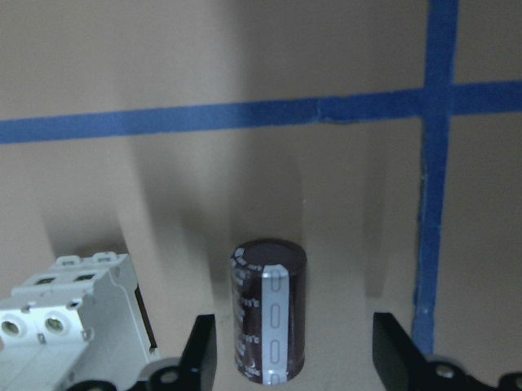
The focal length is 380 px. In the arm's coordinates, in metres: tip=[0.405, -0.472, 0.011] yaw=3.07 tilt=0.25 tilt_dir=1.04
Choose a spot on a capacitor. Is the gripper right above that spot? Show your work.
Capacitor: pixel (269, 266)
Going straight down, the gripper lands at: (292, 332)
Offset right in the image: about -0.009 m
Offset up in the image: about 0.038 m
Image right, in the arm's axes = (cos(yaw), sin(yaw)) = (cos(3.07), sin(3.07)) = (-0.997, 0.072)
Image up, in the arm's axes = (-sin(yaw), cos(yaw)) = (-0.072, -0.997)
Move = offset right * image right + offset up * image up = -0.009 * (-0.997, 0.072) + 0.038 * (-0.072, -0.997) = (0.006, -0.039) m
Goal = tip + move = (0.405, -0.472) + (0.006, -0.039) = (0.411, -0.511) m
Distance to move = sqrt(0.006^2 + (-0.039)^2) = 0.039 m
Lined up (within 0.02 m)? 0.039 >= 0.02, so no
